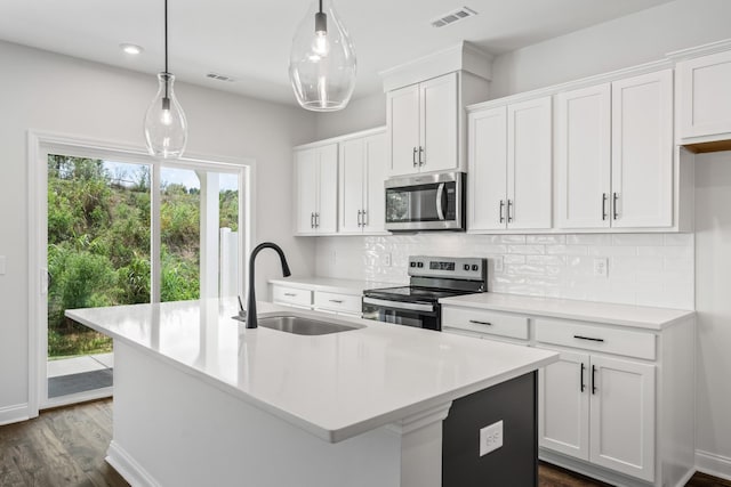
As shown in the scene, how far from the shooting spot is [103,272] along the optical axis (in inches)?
163

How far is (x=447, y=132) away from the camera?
3.68 m

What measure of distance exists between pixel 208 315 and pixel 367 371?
136 centimetres

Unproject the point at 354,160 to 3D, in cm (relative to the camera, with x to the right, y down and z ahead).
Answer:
(-10, -77, 460)

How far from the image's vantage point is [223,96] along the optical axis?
4730 mm

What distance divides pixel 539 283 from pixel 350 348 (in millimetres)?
2104

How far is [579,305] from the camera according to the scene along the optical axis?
10.0ft

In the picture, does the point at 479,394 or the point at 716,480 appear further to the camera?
the point at 716,480

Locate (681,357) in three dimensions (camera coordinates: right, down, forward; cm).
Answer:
(170, 62, 270)

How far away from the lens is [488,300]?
10.8ft

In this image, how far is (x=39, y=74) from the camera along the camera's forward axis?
12.1ft

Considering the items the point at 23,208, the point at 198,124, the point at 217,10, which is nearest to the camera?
the point at 217,10

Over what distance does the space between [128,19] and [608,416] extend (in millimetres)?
3706

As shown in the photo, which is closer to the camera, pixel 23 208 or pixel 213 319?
pixel 213 319

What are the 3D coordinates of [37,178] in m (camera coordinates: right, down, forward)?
(-2.43, -0.48, 3.71)

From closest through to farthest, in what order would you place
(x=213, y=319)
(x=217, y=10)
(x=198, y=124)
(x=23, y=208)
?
(x=213, y=319), (x=217, y=10), (x=23, y=208), (x=198, y=124)

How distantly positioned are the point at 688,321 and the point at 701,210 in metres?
0.63

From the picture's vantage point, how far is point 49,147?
12.6 ft

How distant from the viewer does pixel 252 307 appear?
2242 millimetres

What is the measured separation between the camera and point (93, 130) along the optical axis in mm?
3949

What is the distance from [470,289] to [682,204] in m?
1.59

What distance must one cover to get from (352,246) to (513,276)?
1881 millimetres

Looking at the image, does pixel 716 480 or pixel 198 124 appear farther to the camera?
pixel 198 124
